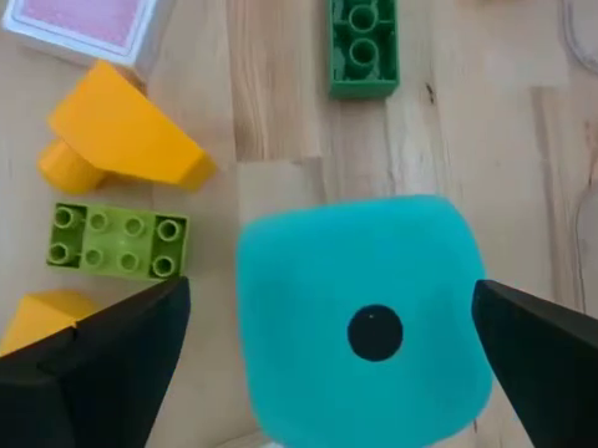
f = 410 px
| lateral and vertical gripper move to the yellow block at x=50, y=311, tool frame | 0.115 m left and 0.039 m down |
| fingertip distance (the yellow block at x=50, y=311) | 0.131 m |
